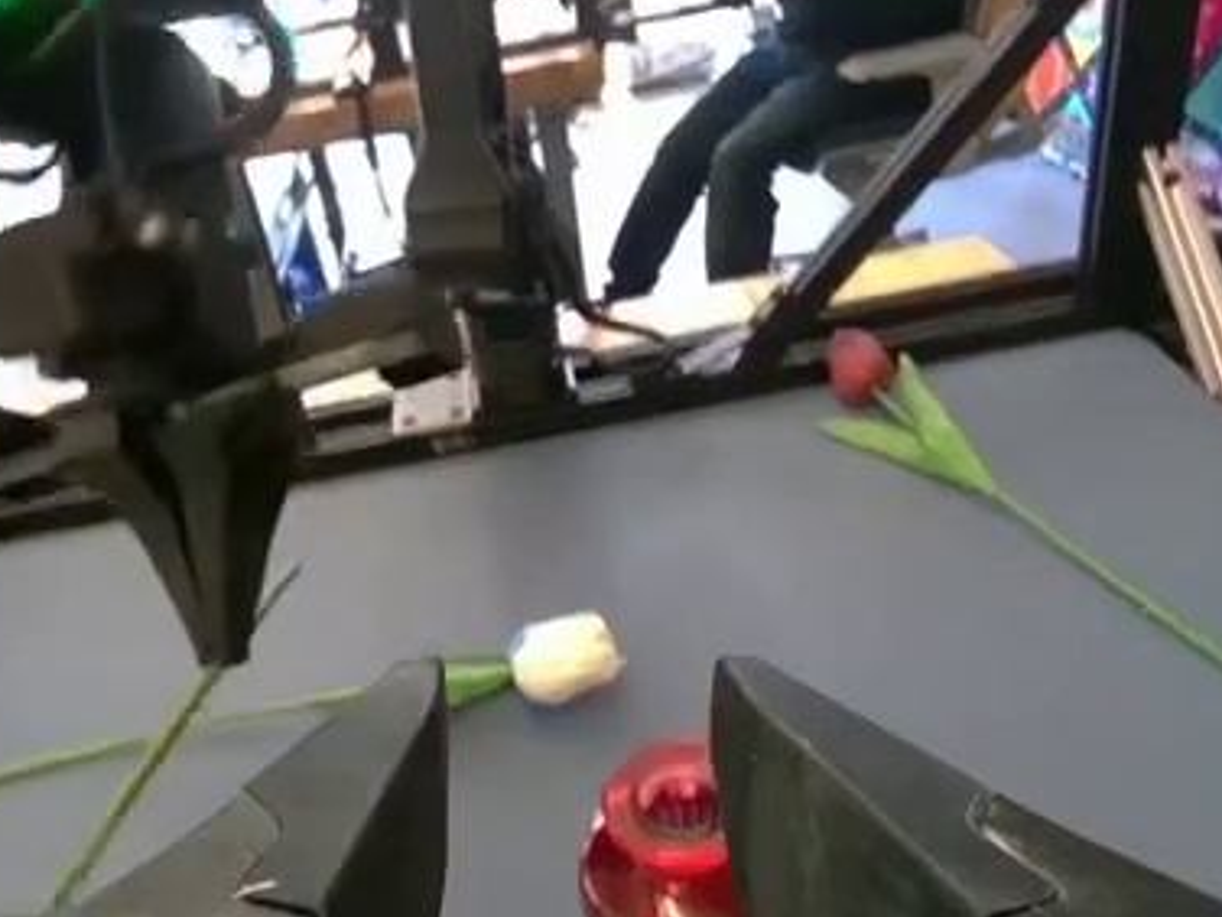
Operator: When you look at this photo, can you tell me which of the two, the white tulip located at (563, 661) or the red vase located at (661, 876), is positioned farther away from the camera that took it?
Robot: white tulip
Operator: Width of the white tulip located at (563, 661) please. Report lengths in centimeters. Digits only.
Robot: 4.5
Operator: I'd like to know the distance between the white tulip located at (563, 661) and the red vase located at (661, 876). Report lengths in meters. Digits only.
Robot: 0.216
